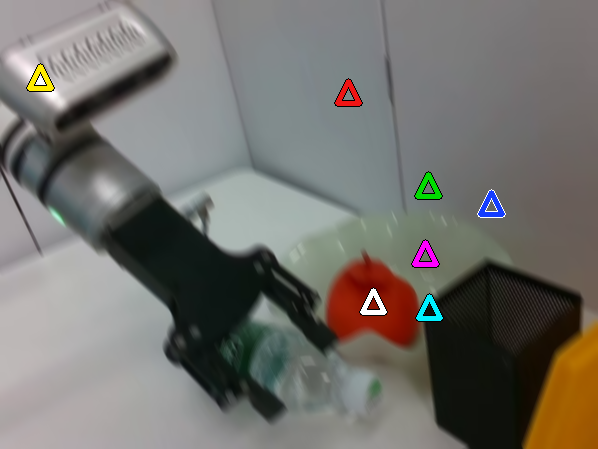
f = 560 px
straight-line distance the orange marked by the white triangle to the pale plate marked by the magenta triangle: 0.122 metres
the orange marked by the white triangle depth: 0.497 metres
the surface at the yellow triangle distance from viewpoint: 0.284 metres
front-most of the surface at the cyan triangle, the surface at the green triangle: the surface at the cyan triangle
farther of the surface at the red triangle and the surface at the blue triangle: the surface at the red triangle
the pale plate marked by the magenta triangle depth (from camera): 0.593 metres
